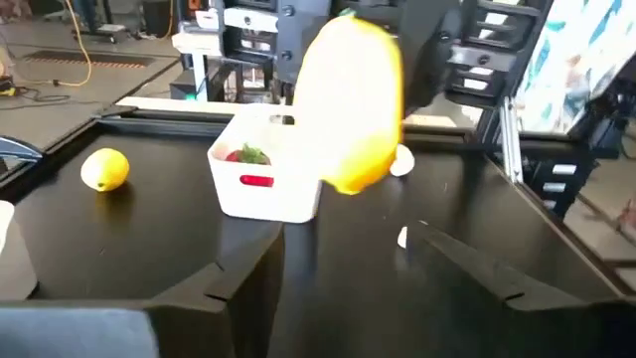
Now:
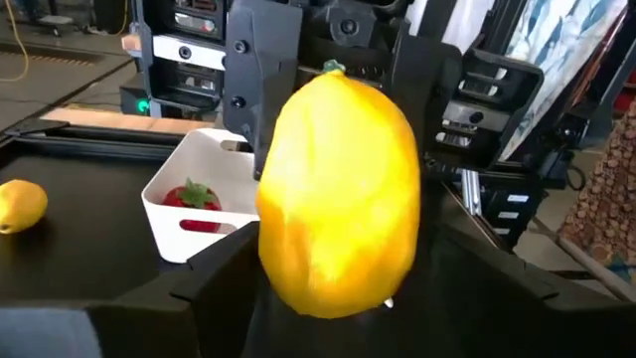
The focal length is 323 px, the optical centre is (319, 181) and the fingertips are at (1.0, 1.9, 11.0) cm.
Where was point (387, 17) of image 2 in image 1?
out of view
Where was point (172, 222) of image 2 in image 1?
[234, 177]
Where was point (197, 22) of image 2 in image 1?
out of view
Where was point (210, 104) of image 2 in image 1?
[266, 61]
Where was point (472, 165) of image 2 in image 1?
[489, 105]
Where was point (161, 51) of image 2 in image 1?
[230, 21]
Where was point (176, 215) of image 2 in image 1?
[237, 170]
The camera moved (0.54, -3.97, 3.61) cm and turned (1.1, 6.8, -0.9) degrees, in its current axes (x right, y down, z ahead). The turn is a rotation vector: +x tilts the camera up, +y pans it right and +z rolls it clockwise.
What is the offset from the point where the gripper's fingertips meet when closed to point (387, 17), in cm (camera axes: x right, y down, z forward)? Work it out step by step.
Same point in image 1: out of view, so can't triangulate
Depth by eye ≈ 14.4 cm
Right of the camera = (x - centre x) * depth / focal length = (387 - 319) * 14.4 / 323 = 3.0 cm
Down from the camera = (y - centre y) * depth / focal length = (17 - 181) * 14.4 / 323 = -7.3 cm
From the fingertips = (right, down, depth) - fingertips = (3.0, -7.3, 14.4) - (1.0, 1.9, 11.0) = (2.0, -9.2, 3.4) cm
If I closed now, would that point be between the fingertips? no
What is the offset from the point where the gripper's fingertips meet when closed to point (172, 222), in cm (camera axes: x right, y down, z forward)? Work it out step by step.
Same point in image 1: (234, 177)
Lens distortion: small
Corrected for the turn = (234, 177) rotated by (-1.1, -6.8, 0.9) degrees = (192, 181)
Parallax in y = 181 - 222 = -41 px
Pixels from centre = 181 - 181 = 0 px
Depth = (focal length * move down - pixels from centre * move ahead) / parallax = (323 * (-3.97) - 0 * 3.61) / (-41) = (-1282.31 - 0) / (-41) = -1282.31 / (-41) = 31.3 cm
Right of the camera ≈ -14.4 cm
Down from the camera ≈ 4.0 cm
From the fingertips = (right, down, depth) - fingertips = (-14.4, 4.0, 31.3) - (1.0, 1.9, 11.0) = (-15.4, 2.1, 20.3) cm
If I closed now, would that point be between the fingertips? no
